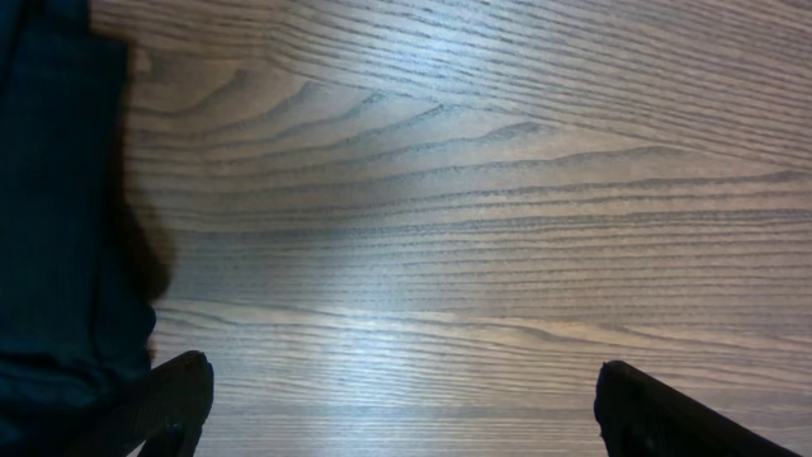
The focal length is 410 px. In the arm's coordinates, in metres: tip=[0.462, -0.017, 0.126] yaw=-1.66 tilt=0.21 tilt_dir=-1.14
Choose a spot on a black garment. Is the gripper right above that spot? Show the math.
Black garment: pixel (78, 317)
Where the gripper would land: (361, 207)
Error right in the image ≈ -0.126 m
Error up in the image ≈ -0.033 m
Image right, in the arm's axes = (cos(yaw), sin(yaw)) = (cos(-1.66), sin(-1.66)) = (-0.089, -0.996)
Image up, in the arm's axes = (-sin(yaw), cos(yaw)) = (0.996, -0.089)
Move = error right * image right + error up * image up = -0.126 * (-0.089, -0.996) + (-0.033) * (0.996, -0.089) = (-0.022, 0.128) m
Goal = tip + move = (0.462, -0.017) + (-0.022, 0.128) = (0.440, 0.111) m
Distance to move = sqrt((-0.022)^2 + 0.128^2) = 0.130 m
Lined up (within 0.02 m)? 0.130 >= 0.02, so no
